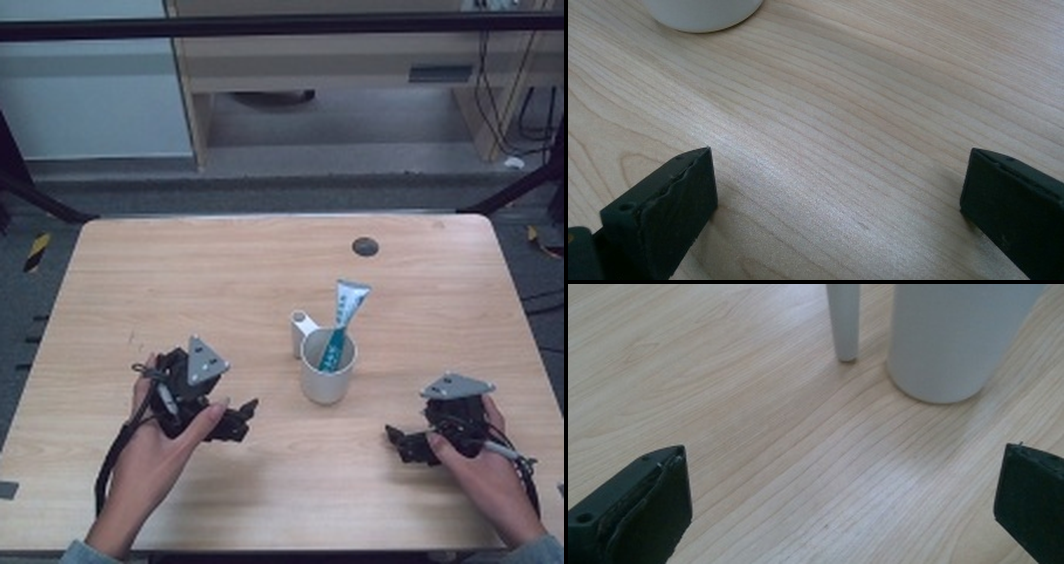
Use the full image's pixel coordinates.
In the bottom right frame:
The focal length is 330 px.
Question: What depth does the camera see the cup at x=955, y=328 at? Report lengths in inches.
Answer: 6.5

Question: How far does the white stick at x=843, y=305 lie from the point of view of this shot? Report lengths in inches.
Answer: 8.2

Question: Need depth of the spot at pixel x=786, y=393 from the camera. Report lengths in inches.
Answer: 9.6

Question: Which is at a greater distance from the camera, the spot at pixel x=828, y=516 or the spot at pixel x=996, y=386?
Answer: spot at pixel x=996, y=386

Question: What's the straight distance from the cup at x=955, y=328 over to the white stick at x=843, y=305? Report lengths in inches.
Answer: 2.9

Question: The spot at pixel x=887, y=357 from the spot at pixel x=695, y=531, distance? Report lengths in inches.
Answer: 6.8

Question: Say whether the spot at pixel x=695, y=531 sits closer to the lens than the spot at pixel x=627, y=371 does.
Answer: Yes

